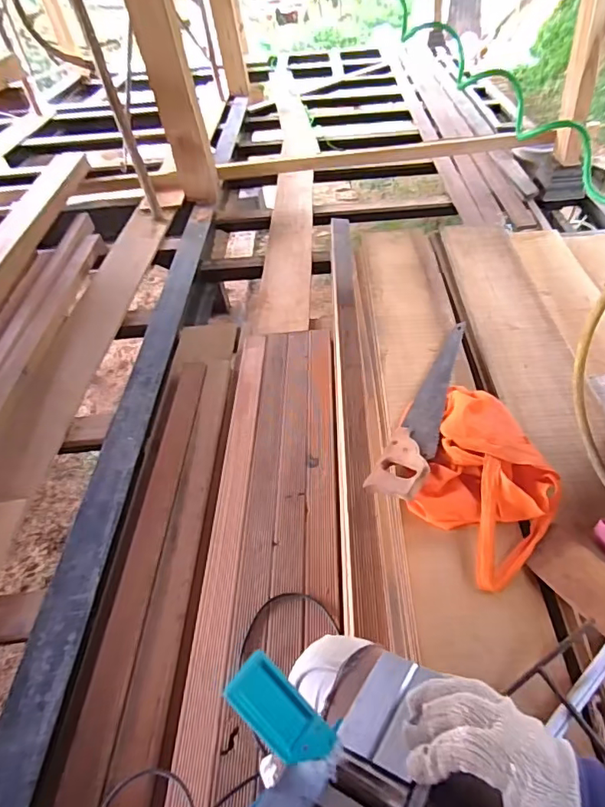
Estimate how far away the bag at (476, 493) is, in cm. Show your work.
Endpoints: (447, 395), (554, 518)
True size ≈ 26.5 cm
Size in the image = √((554 − 447)² + (518 − 395)²) = 163 px
Focal length ≈ 500 px
Depth = focal length × true size / size in the image = 500 × 26.5 / 163 = 81.3 cm
